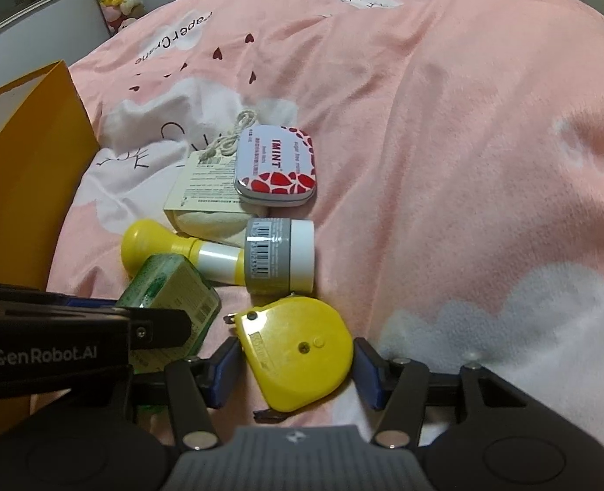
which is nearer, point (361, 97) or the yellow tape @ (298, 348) the yellow tape @ (298, 348)
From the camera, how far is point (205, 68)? 0.276 meters
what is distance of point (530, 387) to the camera 0.074 meters
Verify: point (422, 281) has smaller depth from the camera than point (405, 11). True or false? true
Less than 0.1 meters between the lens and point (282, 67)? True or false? false
